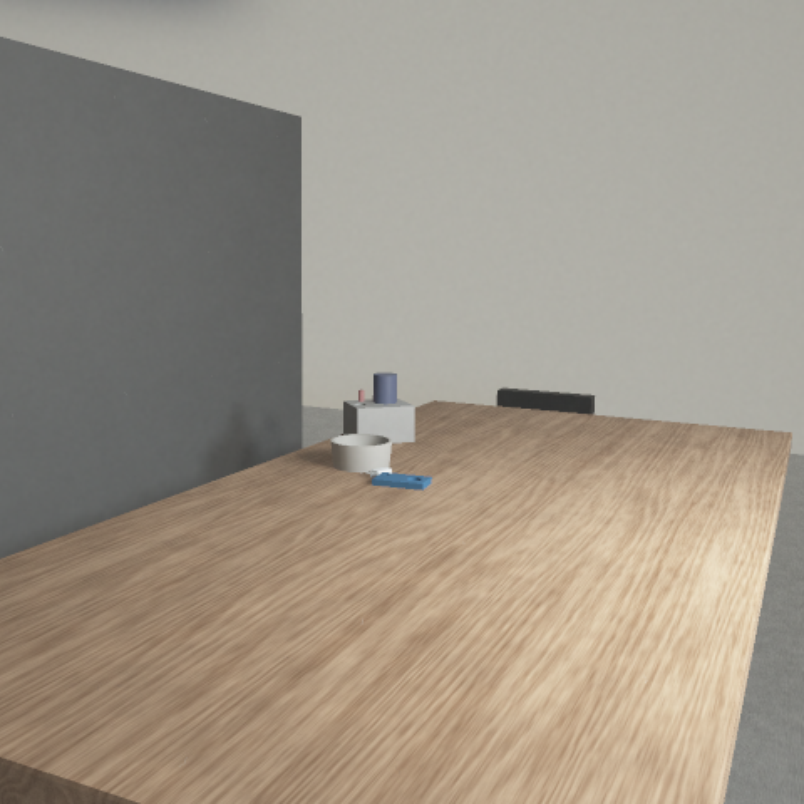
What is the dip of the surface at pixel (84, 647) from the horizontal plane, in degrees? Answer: 0°.
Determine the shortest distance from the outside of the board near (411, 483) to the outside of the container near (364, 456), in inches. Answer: 1.3in.
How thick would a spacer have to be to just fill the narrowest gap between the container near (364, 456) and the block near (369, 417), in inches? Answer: 3.4in.
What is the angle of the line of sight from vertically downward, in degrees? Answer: 80°.
